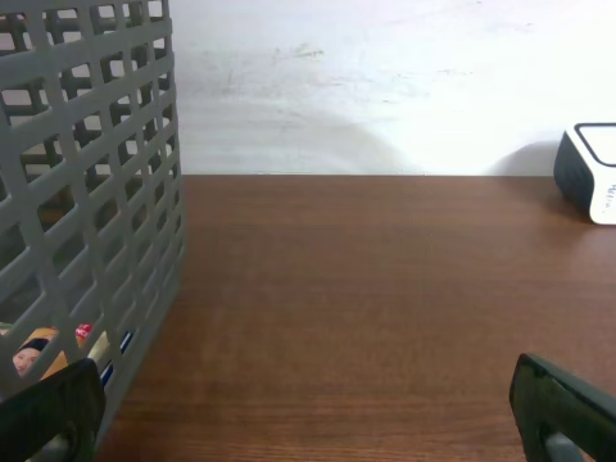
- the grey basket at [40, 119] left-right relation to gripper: Left.
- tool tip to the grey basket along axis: 8.8 cm.
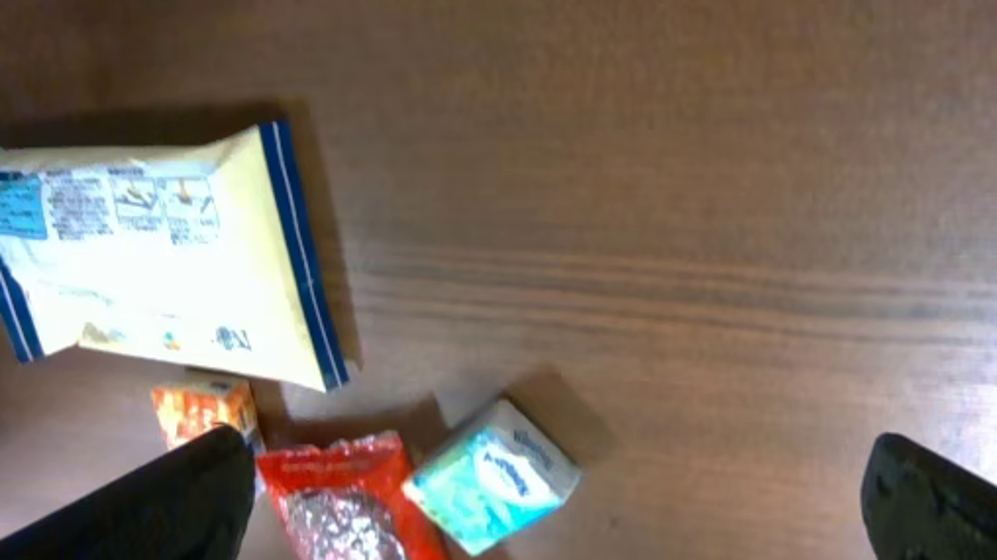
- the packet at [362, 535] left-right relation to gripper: Left.
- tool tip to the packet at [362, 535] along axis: 16.2 cm.
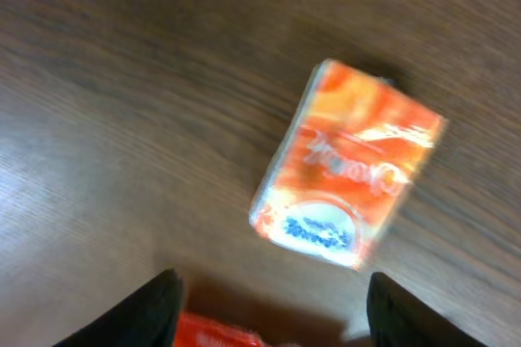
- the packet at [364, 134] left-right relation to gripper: Right.
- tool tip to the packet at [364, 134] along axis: 3.7 cm.
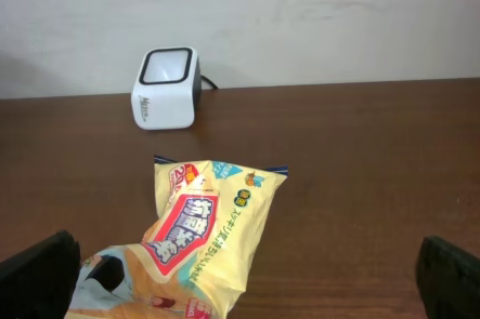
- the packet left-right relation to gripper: Left.
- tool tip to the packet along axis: 11.0 cm.
